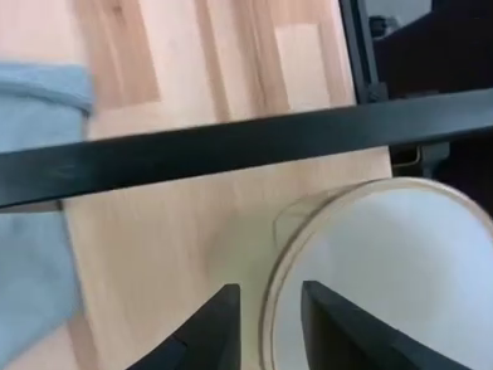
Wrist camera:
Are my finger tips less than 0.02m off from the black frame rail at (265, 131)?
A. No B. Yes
A. No
